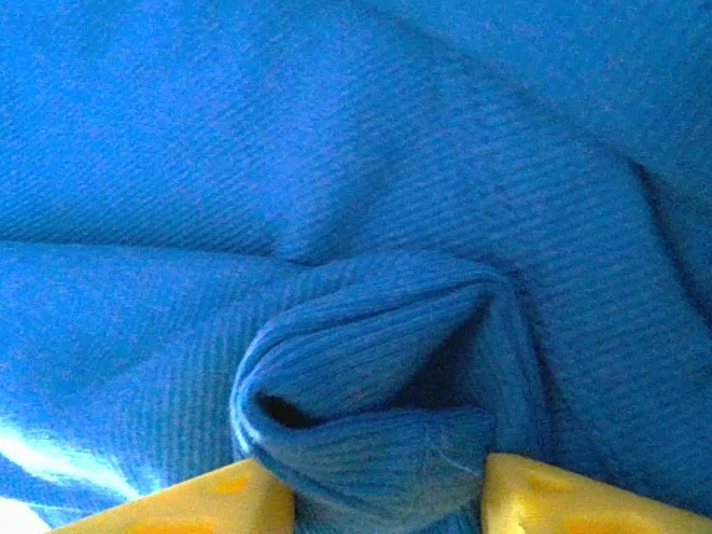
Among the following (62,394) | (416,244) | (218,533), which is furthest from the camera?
(62,394)

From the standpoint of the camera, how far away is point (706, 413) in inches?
3.07

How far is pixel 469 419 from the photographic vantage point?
0.287 ft

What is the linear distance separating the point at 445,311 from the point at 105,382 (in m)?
0.067

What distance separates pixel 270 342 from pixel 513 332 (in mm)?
36

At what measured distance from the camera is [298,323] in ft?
0.286

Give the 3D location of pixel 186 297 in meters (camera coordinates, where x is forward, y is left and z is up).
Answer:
(0.108, 0.031, -0.006)

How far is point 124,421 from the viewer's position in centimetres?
10.3

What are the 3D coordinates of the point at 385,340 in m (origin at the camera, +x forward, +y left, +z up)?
(0.084, -0.004, -0.011)

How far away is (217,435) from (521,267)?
0.189 feet

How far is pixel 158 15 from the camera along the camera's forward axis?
0.374ft

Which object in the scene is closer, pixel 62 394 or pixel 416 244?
pixel 416 244

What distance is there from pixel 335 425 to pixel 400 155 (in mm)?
43

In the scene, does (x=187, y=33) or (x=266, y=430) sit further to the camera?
(x=187, y=33)

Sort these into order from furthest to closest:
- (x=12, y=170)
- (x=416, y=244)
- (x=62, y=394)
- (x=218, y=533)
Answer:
(x=12, y=170)
(x=62, y=394)
(x=416, y=244)
(x=218, y=533)

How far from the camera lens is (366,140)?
0.093 m

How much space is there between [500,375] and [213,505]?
0.044m

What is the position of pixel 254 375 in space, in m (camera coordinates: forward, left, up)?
(0.083, 0.014, -0.016)

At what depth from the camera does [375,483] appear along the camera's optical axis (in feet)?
0.278

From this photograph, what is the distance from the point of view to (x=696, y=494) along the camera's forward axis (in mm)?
78

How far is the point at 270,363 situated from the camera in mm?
83

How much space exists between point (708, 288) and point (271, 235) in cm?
7.0

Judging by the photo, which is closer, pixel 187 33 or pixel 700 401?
pixel 700 401
